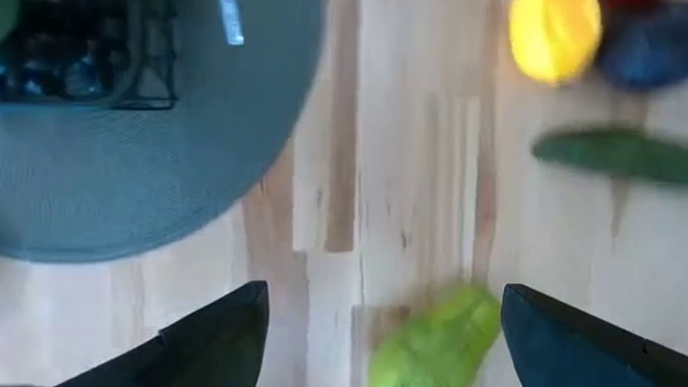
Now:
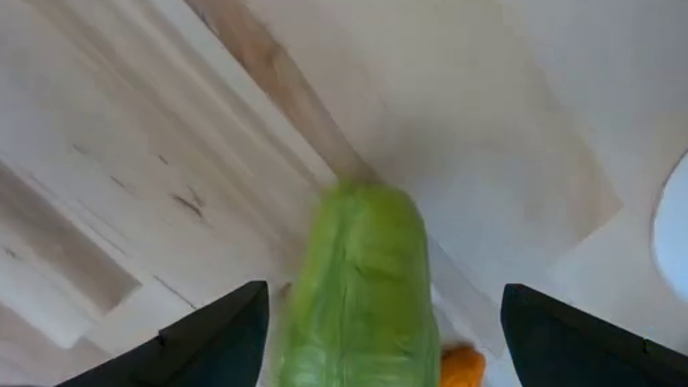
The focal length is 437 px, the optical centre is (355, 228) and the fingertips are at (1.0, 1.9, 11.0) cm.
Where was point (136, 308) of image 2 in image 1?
[339, 260]
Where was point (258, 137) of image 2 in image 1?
[456, 238]
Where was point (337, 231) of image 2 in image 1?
[471, 305]
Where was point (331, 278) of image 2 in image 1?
[456, 321]
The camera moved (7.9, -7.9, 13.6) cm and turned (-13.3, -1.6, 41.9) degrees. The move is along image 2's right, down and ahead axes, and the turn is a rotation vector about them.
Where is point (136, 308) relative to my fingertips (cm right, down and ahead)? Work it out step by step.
In image 1: (339, 260)
Lens distortion: small
Without the rotation = (339, 260) rotated by (13.3, 1.6, -41.9) degrees = (340, 165)
Disparity in x = 340 - 136 = 204 px
Pixels from centre = 340 - 355 = -15 px
Depth = (focal length * move right - pixels from centre * move ahead) / disparity = (437 * 7.9 - (-15) * 13.6) / 204 = (3452.3 - (-204)) / 204 = 3656.3 / 204 = 17.9 cm
Right of the camera = (x - centre x) * depth / focal length = (136 - 355) * 17.9 / 437 = -9.0 cm
Down from the camera = (y - centre y) * depth / focal length = (308 - 228) * 17.9 / 437 = 3.3 cm
Offset = (right, down, depth) - fingertips = (-9.0, 3.3, 17.9) - (1.0, 1.9, 11.0) = (-10.0, 1.4, 6.9) cm
Is that point where the fingertips would close? no
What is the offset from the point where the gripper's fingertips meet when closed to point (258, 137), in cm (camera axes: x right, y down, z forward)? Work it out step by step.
In image 1: (456, 238)
Lens distortion: small
Without the rotation = (456, 238) rotated by (13.3, 1.6, -41.9) degrees = (415, 65)
Disparity in x = 415 - 258 = 157 px
Pixels from centre = 415 - 355 = 60 px
Depth = (focal length * move right - pixels from centre * move ahead) / disparity = (437 * 7.9 - 60 * 13.6) / 157 = (3452.3 - 816) / 157 = 2636.3 / 157 = 16.8 cm
Right of the camera = (x - centre x) * depth / focal length = (258 - 355) * 16.8 / 437 = -3.7 cm
Down from the camera = (y - centre y) * depth / focal length = (137 - 228) * 16.8 / 437 = -3.5 cm
Offset = (right, down, depth) - fingertips = (-3.7, -3.5, 16.8) - (1.0, 1.9, 11.0) = (-4.7, -5.4, 5.8) cm
Is that point where the fingertips would close? no
